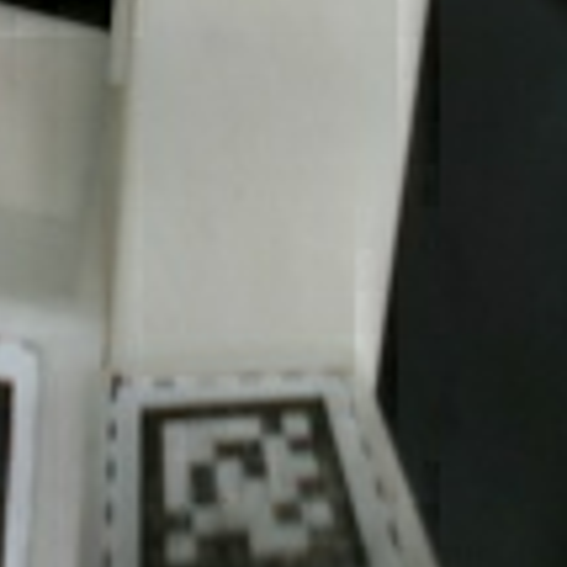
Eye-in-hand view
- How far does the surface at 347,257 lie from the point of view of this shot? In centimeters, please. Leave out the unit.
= 8.6
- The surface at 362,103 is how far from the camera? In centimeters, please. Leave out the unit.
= 8.5
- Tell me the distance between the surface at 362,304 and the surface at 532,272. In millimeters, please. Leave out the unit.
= 136
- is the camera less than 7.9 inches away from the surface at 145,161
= Yes
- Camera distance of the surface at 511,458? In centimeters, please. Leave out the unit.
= 22.1
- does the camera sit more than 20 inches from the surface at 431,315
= No
